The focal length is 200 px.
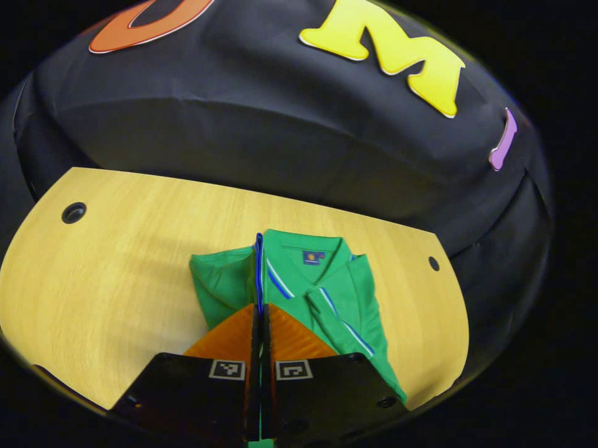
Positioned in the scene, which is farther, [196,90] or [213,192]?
[213,192]

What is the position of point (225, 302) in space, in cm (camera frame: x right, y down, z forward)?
(-8.0, 10.0, 19.6)

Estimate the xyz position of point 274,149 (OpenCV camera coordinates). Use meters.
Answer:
(-0.039, -0.151, 0.328)

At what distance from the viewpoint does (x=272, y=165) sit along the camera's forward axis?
14.06 inches

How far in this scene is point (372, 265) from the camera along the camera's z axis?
1.146ft

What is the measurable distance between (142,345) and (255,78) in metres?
0.42

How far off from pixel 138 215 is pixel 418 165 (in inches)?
22.04

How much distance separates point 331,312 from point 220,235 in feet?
0.67

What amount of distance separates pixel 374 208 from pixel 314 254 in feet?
0.82

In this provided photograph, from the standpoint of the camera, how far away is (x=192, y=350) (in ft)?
0.23

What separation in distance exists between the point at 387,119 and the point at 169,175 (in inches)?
17.31

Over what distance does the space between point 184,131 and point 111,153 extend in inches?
7.46

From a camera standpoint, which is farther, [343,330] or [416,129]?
[416,129]

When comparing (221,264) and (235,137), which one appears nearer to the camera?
(221,264)

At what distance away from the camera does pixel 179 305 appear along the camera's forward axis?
178 millimetres

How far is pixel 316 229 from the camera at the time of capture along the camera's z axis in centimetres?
37.1

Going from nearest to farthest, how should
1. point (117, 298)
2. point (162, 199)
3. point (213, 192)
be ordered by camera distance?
1. point (117, 298)
2. point (162, 199)
3. point (213, 192)

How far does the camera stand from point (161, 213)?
26.3 centimetres

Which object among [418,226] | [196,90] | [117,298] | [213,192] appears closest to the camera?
[117,298]

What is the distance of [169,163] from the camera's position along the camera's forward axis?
1.027 ft

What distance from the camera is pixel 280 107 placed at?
0.872 ft

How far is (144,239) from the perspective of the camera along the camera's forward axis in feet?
0.71

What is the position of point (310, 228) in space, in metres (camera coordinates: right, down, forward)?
(0.022, 0.010, 0.367)
